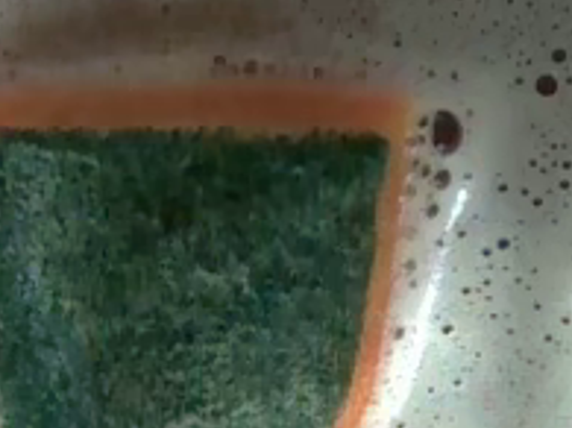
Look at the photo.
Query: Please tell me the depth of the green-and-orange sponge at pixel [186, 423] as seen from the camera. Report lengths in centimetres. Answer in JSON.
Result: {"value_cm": 10.3}
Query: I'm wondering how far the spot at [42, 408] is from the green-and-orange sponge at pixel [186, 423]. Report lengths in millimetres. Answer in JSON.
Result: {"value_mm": 17}
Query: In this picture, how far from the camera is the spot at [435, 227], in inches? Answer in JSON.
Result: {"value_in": 4.4}
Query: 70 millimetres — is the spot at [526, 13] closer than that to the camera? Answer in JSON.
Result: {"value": false}
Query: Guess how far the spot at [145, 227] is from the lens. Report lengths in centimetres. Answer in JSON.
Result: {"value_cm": 9.6}
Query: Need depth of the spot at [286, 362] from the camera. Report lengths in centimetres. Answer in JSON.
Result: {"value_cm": 10.1}
